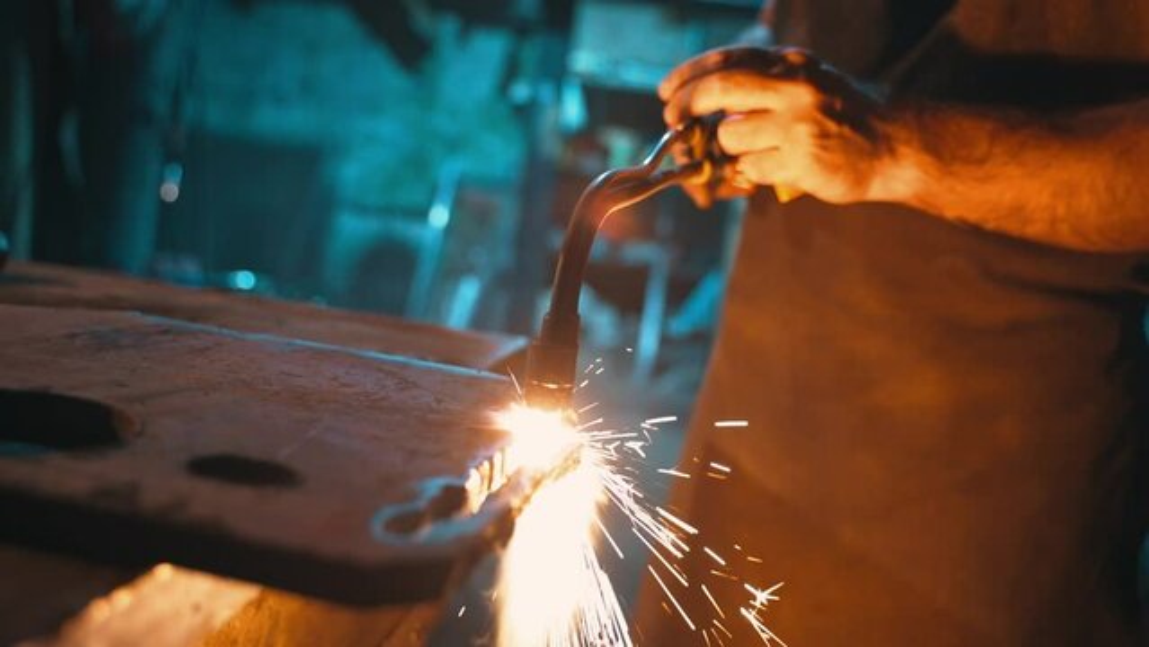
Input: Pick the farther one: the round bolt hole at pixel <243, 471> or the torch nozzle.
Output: The torch nozzle.
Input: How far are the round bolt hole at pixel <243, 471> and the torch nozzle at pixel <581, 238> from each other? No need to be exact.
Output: 242 millimeters.
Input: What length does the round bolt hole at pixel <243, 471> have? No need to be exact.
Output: 51 millimeters.
